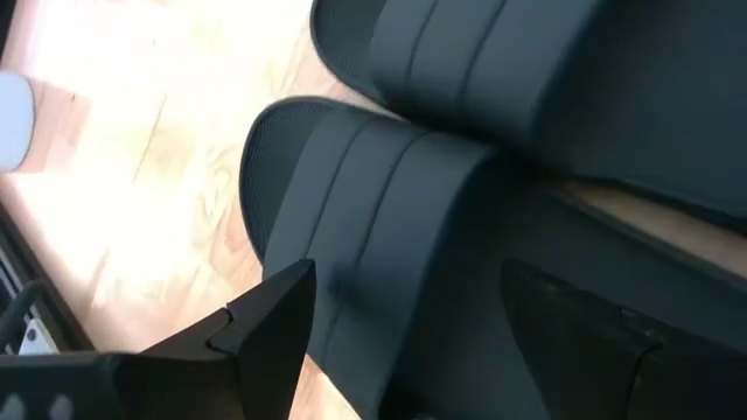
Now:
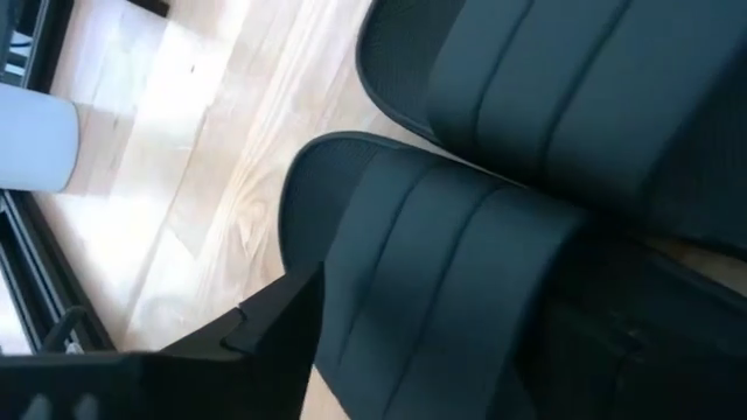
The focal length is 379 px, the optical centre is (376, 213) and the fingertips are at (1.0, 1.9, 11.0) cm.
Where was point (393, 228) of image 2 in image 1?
[334, 182]
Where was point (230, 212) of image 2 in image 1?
[195, 182]
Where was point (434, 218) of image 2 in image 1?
[368, 166]
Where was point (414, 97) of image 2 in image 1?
[360, 62]
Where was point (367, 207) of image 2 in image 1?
[313, 161]
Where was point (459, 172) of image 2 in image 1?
[393, 126]
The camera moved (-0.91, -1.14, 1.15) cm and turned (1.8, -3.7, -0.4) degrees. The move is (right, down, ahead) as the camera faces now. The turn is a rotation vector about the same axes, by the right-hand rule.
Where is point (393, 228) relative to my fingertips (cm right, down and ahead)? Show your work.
Match in image 1: (334, 182)
Lens distortion: small
Without the rotation = (334, 182) rotated by (-1.8, 3.7, 0.4) degrees = (359, 194)
Shift in x = 359 - 393 = -34 px
Pixels from centre = 359 - 376 = -17 px
Depth = (focal length * move right - pixels from centre * move ahead) / shift = (379 * (-0.91) - (-17) * 1.15) / (-34) = (-344.89 - (-19.55)) / (-34) = -325.34 / (-34) = 9.6 cm
Right of the camera = (x - centre x) * depth / focal length = (393 - 376) * 9.6 / 379 = 0.4 cm
Down from the camera = (y - centre y) * depth / focal length = (228 - 213) * 9.6 / 379 = 0.4 cm
From the fingertips = (right, down, depth) - fingertips = (0.4, 0.4, 9.6) - (1.0, 1.9, 11.0) = (-0.6, -1.5, -1.4) cm
Would closing now pinch that exact spot? no
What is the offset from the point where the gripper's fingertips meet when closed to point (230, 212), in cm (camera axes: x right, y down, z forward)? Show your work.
Match in image 1: (195, 182)
Lens distortion: small
Without the rotation = (195, 182) rotated by (-1.8, 3.7, 0.4) degrees = (225, 194)
Shift in y = 194 - 212 = -18 px
Pixels from centre = 194 - 213 = -19 px
Depth = (focal length * move down - pixels from centre * move ahead) / shift = (379 * (-1.14) - (-19) * 1.15) / (-18) = (-432.06 - (-21.85)) / (-18) = -410.21 / (-18) = 22.8 cm
Right of the camera = (x - centre x) * depth / focal length = (230 - 376) * 22.8 / 379 = -8.8 cm
Down from the camera = (y - centre y) * depth / focal length = (212 - 213) * 22.8 / 379 = -0.1 cm
From the fingertips = (right, down, depth) - fingertips = (-8.8, -0.1, 22.8) - (1.0, 1.9, 11.0) = (-9.8, -2.0, 11.8) cm
Would closing now pinch that exact spot? no
